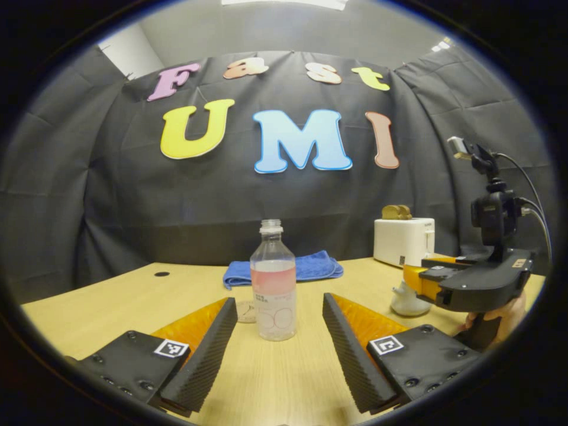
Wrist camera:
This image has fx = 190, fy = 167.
Question: What distance is the teapot at <404, 302> from the camera at (mm)? No need to be exact. Format: JSON
Answer: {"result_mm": 251}

Question: Can you tell how far the round coaster at <247, 311> is from the camera (mm)? No need to be exact. Format: JSON
Answer: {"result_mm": 338}

Question: How far do you reckon the round coaster at <247, 311> is from the teapot at <404, 302> (mm)? No need to be exact. Format: JSON
Answer: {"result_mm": 311}

Question: Tell me how far into the scene the spot at <241, 312> sits, measured from the camera. Use mm. No need to be exact. Format: JSON
Answer: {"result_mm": 335}

